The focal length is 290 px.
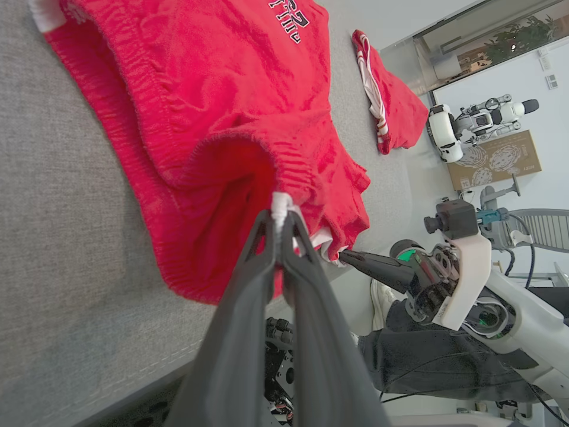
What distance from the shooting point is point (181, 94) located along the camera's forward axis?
15.2 cm

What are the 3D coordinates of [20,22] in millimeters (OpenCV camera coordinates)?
(-109, -79, 105)

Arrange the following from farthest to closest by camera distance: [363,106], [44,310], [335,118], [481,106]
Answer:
[481,106] → [363,106] → [335,118] → [44,310]

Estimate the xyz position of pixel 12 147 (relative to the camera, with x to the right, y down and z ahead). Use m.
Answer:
(-0.105, -0.025, 0.101)

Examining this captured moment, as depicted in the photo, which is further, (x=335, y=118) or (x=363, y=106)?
(x=363, y=106)

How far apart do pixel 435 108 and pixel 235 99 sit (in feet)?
10.25

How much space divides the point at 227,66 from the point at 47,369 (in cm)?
18.5

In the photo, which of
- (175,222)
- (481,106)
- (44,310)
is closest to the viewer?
(44,310)

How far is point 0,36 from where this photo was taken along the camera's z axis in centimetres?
9.9

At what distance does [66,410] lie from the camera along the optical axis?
0.12 metres

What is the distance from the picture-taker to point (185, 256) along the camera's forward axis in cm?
15.5

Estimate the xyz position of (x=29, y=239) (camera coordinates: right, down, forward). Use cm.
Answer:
(-10.0, 1.0, 10.5)

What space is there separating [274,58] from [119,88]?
0.429 ft

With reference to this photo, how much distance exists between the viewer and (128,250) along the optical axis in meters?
0.14

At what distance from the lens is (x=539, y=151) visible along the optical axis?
2743 millimetres

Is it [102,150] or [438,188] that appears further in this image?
[438,188]

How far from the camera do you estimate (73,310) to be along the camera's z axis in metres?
0.12

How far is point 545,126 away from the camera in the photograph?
106.56 inches

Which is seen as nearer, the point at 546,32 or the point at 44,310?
the point at 44,310

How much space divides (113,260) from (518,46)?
13.361 feet

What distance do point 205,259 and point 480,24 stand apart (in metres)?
4.12

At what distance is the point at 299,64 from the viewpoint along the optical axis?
256mm

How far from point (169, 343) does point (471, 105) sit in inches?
138.80
